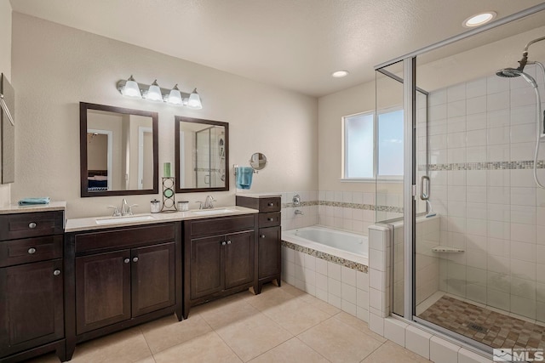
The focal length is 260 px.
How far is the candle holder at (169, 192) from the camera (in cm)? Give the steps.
Edge pixels: (169, 177), (169, 212)
Physical span: about 36.7 cm
Span in the image = 212 - 177 = 35 px
Depth = focal length * physical span / span in the image = 260 * 36.7 / 35 = 272.6 cm
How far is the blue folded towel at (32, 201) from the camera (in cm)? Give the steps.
Edge pixels: (17, 202), (50, 200)
Physical span: about 22.9 cm
Span in the image = sqrt((50 - 17)^2 + (202 - 200)^2) = 33 px
Depth = focal length * physical span / span in the image = 260 * 22.9 / 33 = 180.4 cm
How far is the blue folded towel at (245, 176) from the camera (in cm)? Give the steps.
Edge pixels: (244, 166), (244, 189)
Physical span: about 28.2 cm
Span in the image = 189 - 166 = 23 px
Depth = focal length * physical span / span in the image = 260 * 28.2 / 23 = 318.8 cm
